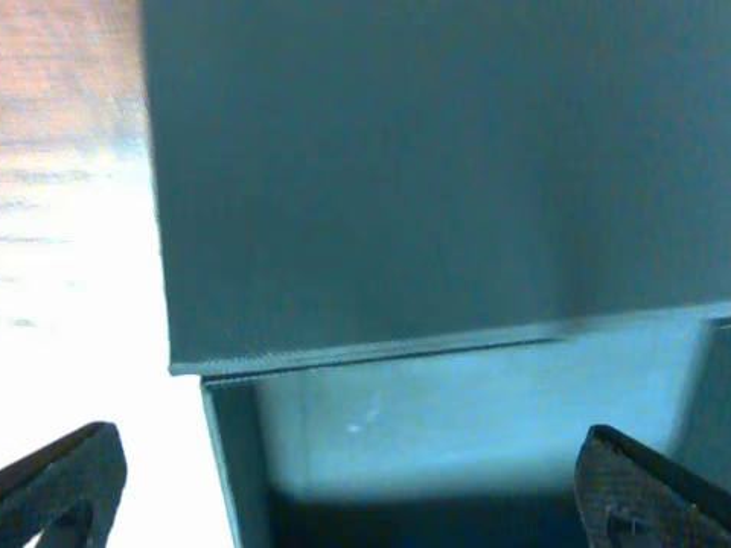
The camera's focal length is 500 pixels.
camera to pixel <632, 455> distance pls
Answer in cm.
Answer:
8.0 cm.
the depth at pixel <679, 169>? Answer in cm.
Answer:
10.4 cm.
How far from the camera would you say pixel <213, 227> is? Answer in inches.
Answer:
3.6 in.
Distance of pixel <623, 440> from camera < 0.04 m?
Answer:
No.
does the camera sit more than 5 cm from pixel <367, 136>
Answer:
Yes.
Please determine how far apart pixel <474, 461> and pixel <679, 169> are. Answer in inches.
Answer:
6.6 in.
